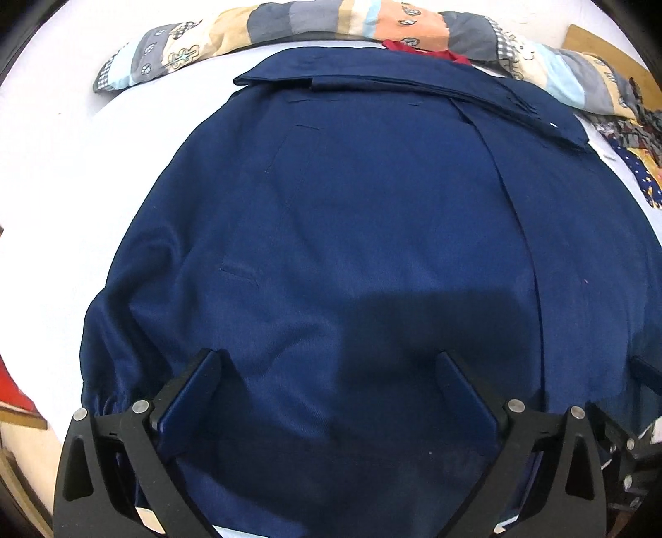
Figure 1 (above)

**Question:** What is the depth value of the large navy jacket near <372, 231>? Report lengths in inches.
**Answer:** 4.8

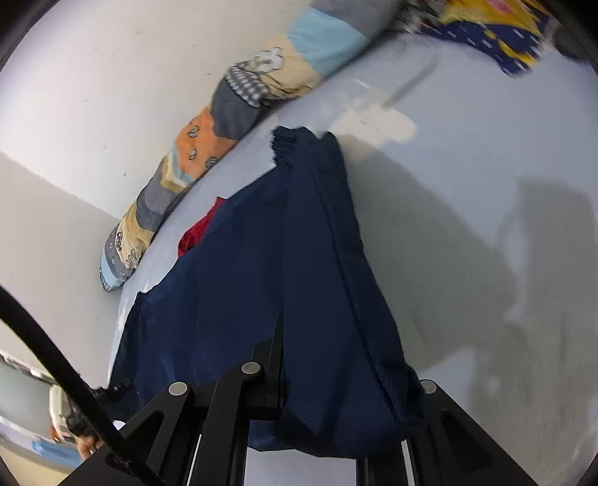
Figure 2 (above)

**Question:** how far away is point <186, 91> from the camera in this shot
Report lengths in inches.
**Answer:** 34.2

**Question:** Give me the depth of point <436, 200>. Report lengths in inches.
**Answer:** 6.6

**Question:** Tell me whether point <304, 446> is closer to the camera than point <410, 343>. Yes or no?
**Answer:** Yes.

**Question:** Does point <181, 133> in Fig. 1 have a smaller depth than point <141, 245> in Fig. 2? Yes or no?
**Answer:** Yes.

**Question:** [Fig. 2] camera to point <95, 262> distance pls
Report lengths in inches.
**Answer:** 40.1

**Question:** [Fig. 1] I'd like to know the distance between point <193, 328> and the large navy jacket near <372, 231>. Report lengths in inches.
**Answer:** 3.8

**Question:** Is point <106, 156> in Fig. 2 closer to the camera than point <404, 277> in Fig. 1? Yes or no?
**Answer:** No.

